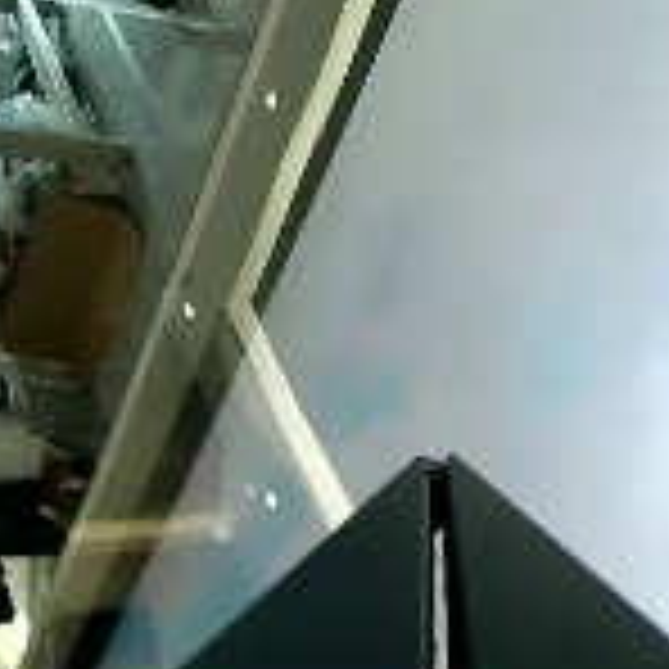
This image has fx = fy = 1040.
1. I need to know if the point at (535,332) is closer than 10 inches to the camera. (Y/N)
N.
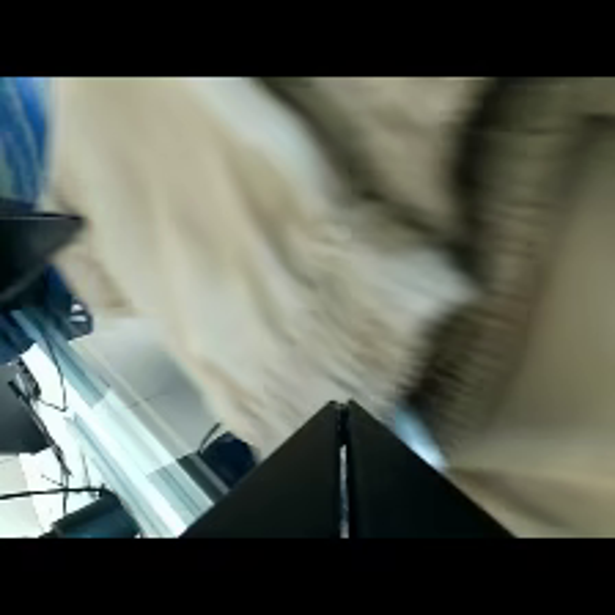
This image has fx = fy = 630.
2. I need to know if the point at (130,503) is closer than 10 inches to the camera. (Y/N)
N.
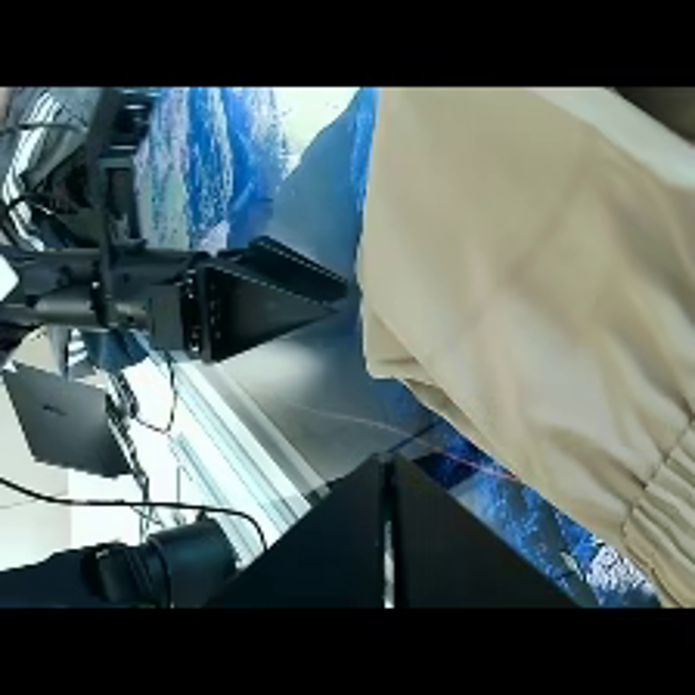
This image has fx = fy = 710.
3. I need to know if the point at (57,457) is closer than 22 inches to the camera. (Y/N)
N.
